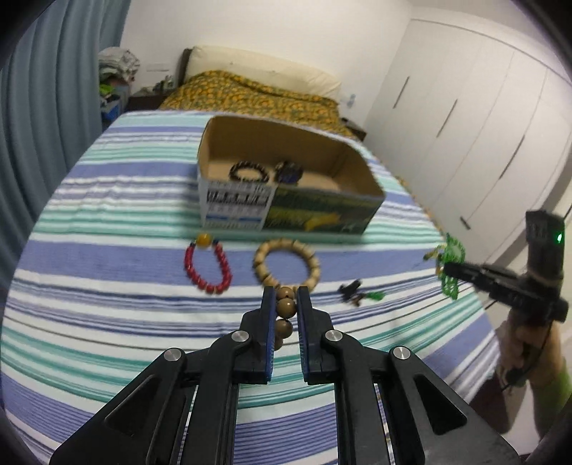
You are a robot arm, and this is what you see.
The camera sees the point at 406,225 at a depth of 46 cm.
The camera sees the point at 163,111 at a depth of 54 cm.
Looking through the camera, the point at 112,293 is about 18 cm away.
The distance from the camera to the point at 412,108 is 186 cm.
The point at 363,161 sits 41 cm from the camera.
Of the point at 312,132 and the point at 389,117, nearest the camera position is the point at 312,132.
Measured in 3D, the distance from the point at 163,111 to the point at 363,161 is 61 cm.
